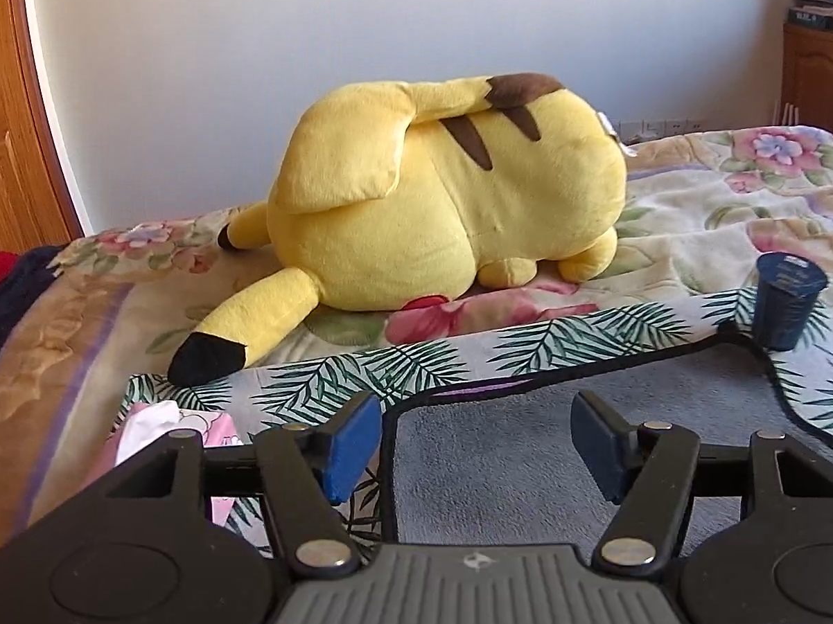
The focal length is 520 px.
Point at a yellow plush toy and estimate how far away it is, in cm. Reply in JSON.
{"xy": [407, 191], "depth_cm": 48.5}
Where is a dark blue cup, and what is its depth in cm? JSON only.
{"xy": [788, 288], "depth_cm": 36.6}
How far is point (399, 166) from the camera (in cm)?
47.9
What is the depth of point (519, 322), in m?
0.496
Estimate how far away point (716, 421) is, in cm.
32.9
